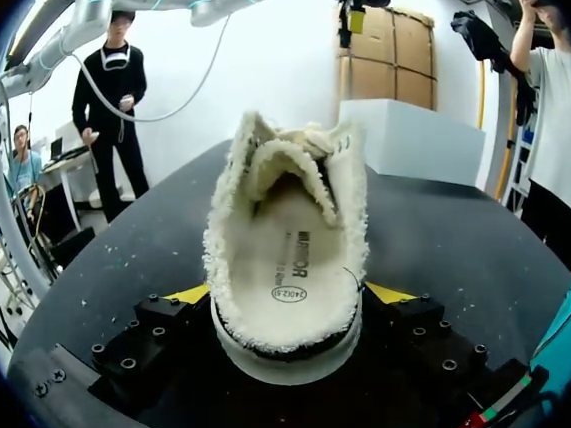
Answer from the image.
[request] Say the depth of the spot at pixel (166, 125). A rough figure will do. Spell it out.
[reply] one hundred forty-four centimetres
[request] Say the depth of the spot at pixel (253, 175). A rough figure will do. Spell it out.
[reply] thirteen centimetres
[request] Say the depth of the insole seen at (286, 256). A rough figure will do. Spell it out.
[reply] thirteen centimetres
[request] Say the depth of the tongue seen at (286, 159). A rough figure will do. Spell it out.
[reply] fourteen centimetres
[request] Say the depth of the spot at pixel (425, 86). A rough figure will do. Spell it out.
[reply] one hundred twelve centimetres
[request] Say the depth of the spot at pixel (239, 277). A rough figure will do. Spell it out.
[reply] eleven centimetres
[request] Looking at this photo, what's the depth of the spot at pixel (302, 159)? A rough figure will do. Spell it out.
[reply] thirteen centimetres
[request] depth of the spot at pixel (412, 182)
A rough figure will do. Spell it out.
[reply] thirty-three centimetres
